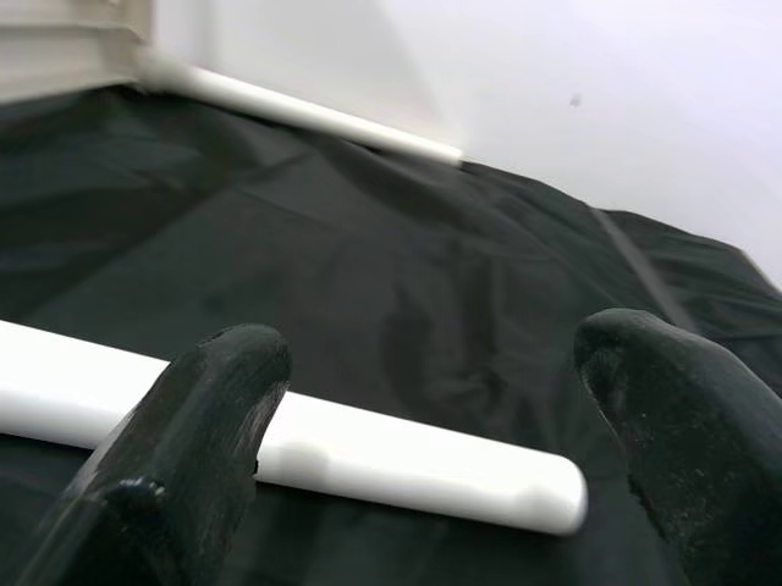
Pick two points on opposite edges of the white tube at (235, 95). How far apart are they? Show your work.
True span ~ 31.0 cm
Edge pixels: (138, 64), (413, 154)
Span in pixels = sqrt((413 - 138)**2 + (154 - 64)**2) = 289 px
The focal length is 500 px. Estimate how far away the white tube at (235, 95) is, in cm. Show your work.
Depth = focal length * true span / span in pixels = 500 * 31.0 / 289 = 53.6 cm
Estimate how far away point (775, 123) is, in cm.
50.9
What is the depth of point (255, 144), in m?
0.453
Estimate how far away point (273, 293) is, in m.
0.252
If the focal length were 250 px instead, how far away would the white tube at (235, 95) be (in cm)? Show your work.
Depth = focal length * true span / span in pixels = 250 * 31.0 / 289 = 26.8 cm
